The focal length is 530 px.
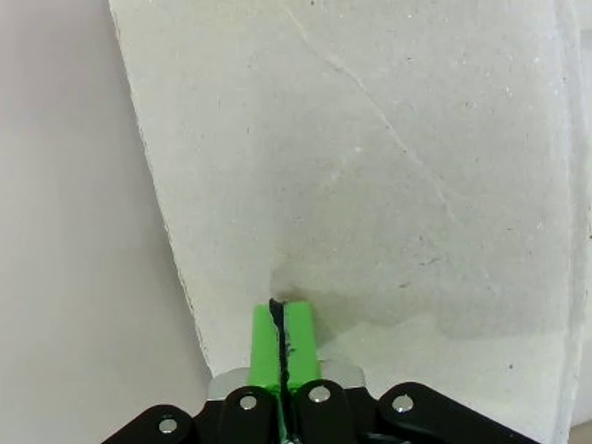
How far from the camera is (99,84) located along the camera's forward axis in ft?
0.641

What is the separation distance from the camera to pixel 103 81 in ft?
0.640

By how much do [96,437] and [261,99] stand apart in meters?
0.223

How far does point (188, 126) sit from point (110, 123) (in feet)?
0.254

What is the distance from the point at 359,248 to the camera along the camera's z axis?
0.145 metres

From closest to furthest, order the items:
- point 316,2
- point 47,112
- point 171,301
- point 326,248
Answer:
point 316,2 < point 326,248 < point 47,112 < point 171,301

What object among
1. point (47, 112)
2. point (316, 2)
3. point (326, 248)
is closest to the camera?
point (316, 2)

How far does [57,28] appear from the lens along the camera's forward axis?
0.611 ft

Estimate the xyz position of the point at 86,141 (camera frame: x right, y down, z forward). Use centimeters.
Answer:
(-8.7, -3.3, 20.3)

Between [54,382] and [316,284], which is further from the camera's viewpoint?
[54,382]

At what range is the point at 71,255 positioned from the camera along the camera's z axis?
221mm

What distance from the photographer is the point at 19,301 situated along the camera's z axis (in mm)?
230

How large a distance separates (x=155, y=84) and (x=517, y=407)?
0.150 metres

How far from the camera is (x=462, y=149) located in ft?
0.428

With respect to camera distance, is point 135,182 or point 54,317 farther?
point 54,317

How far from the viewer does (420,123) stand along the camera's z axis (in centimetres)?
13.0

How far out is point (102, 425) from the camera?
10.13 inches

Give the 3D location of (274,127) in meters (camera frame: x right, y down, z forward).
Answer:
(-0.006, -0.025, 0.137)

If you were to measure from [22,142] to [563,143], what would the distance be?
204mm

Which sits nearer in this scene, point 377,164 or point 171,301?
point 377,164

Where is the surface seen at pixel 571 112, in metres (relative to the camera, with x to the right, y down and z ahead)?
(0.072, -0.027, 0.122)

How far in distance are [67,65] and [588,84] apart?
0.222 metres

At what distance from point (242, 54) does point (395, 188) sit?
0.176 ft
